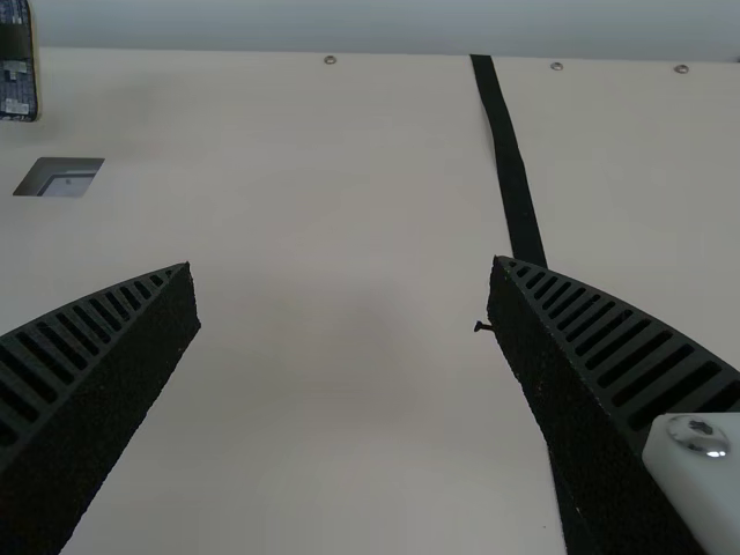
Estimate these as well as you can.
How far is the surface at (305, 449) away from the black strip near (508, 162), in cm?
29.8 cm
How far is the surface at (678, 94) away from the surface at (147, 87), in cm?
57.0 cm
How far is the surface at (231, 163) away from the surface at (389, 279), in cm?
19.1 cm
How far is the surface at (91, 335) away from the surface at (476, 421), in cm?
23.1 cm
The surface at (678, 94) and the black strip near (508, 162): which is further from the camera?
the surface at (678, 94)
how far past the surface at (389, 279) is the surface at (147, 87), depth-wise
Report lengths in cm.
15.3 cm
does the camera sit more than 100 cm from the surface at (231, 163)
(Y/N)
N
